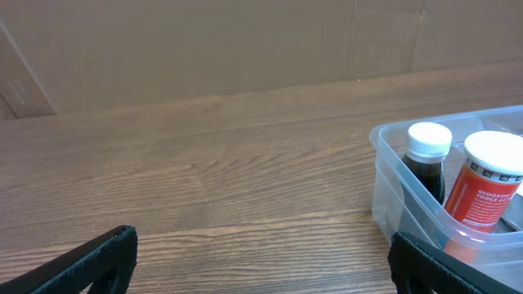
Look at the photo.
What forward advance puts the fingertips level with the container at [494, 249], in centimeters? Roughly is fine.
3
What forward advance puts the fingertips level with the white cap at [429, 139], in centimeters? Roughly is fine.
11
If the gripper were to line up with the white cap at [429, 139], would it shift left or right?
right
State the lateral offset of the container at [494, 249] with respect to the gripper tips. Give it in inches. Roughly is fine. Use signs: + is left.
-5
